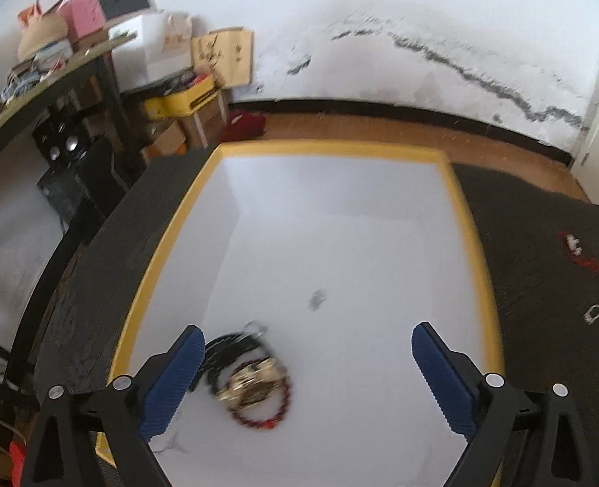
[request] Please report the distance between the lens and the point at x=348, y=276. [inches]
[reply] 11.0 inches
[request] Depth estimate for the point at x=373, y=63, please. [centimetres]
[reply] 117.5 centimetres
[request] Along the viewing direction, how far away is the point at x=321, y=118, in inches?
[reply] 57.3 inches
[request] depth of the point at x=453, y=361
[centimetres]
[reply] 7.3 centimetres
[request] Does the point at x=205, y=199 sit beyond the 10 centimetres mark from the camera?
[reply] yes
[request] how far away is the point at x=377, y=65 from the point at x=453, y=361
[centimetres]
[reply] 154.4 centimetres
